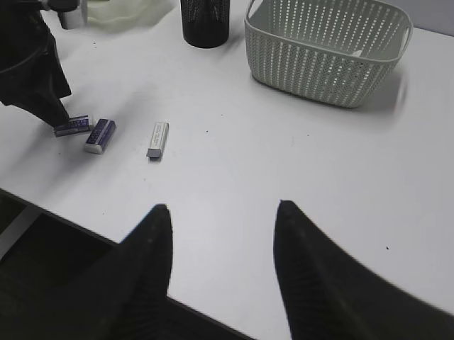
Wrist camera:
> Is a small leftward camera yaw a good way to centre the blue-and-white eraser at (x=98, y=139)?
yes
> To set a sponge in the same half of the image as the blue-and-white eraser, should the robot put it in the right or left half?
left
